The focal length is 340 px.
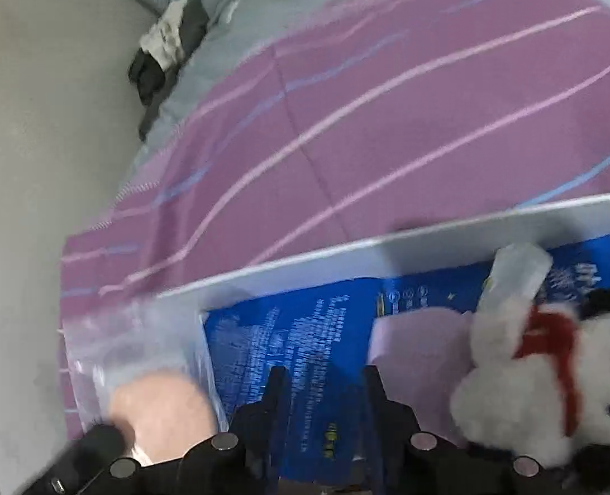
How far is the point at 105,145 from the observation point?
1.813ft

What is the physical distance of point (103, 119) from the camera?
21.92 inches

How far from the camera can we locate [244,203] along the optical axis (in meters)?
0.203

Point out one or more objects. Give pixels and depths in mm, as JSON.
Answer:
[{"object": "purple striped bedspread", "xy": [398, 107], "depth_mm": 160}, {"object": "blue packet", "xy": [290, 337], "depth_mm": 173}, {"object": "red scarf", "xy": [570, 389], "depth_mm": 67}]

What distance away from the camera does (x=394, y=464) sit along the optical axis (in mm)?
68

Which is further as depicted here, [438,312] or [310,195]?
[310,195]

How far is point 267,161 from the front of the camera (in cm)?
19.8

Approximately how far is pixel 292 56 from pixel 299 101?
0.053 meters

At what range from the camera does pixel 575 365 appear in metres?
0.068

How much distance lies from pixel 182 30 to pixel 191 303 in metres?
0.644

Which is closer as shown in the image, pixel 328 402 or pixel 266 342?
pixel 328 402

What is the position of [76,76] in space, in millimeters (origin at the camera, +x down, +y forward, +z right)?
(-357, 509, -457)

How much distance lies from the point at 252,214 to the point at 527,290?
0.150 meters

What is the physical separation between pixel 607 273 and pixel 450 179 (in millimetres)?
81

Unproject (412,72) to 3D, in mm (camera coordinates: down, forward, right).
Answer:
(-95, 160, 55)

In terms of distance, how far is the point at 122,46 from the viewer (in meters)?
0.627

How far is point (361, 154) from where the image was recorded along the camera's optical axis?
0.165m

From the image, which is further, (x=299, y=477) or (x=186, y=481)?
(x=299, y=477)
